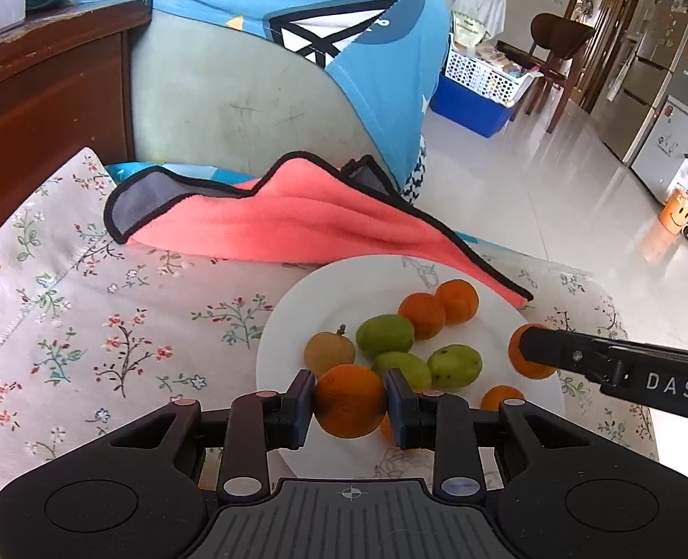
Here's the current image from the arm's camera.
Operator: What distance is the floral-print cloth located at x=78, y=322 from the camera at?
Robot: Around 203 mm.
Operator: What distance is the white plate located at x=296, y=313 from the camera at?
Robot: Around 233 mm.
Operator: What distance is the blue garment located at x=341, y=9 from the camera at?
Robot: Around 250 mm.
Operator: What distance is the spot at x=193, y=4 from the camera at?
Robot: Around 257 mm.
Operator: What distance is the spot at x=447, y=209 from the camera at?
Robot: Around 1030 mm.
